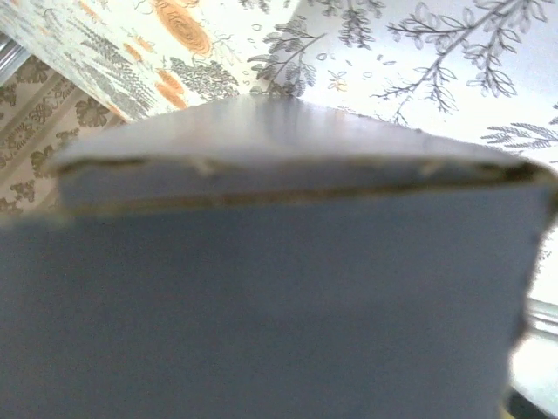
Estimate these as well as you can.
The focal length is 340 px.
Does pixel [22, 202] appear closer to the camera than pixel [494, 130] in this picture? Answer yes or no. No.
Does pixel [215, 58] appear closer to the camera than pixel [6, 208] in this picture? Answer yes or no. Yes.
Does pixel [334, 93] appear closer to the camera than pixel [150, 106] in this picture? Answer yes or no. Yes.
